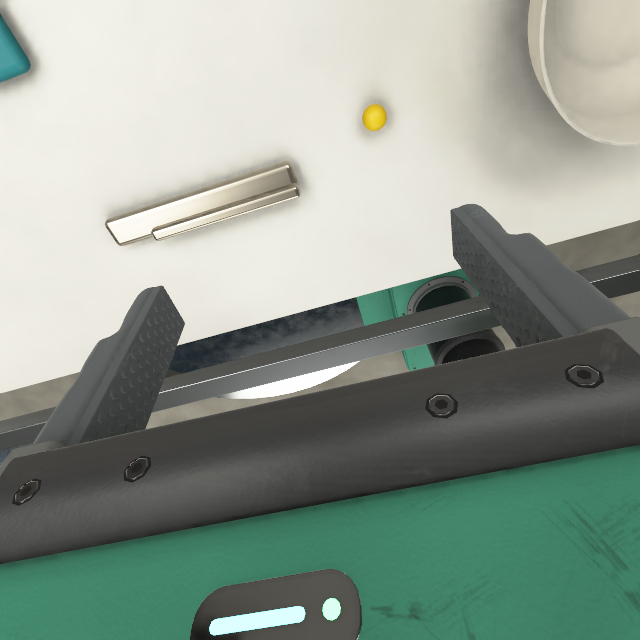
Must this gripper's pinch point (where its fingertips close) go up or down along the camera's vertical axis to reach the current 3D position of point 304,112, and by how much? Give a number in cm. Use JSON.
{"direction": "up", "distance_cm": 14.8}

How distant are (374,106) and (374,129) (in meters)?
0.02

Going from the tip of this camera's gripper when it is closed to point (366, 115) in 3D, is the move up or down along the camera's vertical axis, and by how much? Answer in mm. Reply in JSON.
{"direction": "up", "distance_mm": 140}

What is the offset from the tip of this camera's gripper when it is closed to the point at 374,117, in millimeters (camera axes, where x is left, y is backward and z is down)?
(-47, -151, -138)

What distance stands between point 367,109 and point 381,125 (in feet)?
0.05

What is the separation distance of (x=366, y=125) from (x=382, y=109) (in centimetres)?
1.6

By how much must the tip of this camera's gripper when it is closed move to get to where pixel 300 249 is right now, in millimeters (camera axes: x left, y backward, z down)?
(14, -236, -51)

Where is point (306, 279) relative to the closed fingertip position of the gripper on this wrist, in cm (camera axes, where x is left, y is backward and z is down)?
(0.9, -25.6, -2.3)

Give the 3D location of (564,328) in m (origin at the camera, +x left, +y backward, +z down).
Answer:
(-0.052, -0.082, 0.002)

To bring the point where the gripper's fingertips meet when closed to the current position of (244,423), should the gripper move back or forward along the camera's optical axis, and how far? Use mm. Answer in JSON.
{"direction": "back", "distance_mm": 85}

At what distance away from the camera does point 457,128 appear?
0.33 m

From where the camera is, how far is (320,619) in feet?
0.13

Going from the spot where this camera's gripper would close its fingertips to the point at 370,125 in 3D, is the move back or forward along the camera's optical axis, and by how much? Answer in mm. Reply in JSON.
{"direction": "forward", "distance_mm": 155}

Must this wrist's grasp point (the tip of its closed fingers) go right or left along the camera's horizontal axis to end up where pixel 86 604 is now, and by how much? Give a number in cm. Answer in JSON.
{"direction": "left", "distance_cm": 2.4}

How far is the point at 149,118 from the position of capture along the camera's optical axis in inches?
12.26

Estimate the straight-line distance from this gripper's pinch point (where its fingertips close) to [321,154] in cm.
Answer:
22.1

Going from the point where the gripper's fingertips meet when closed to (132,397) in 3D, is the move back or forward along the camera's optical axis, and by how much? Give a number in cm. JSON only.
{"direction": "back", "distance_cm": 3.6}

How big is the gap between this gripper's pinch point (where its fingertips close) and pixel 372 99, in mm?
229

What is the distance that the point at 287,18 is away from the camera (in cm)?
27.8

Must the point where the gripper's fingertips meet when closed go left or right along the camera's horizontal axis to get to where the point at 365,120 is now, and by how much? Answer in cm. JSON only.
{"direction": "right", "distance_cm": 4.1}
